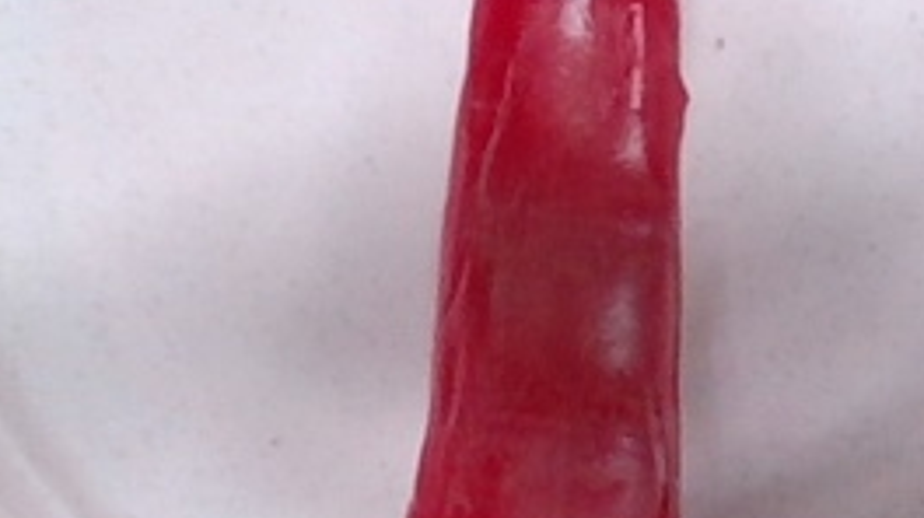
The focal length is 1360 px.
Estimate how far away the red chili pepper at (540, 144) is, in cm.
14.2
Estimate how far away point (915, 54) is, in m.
0.177
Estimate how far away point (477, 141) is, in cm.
14.3
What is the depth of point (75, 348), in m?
0.177
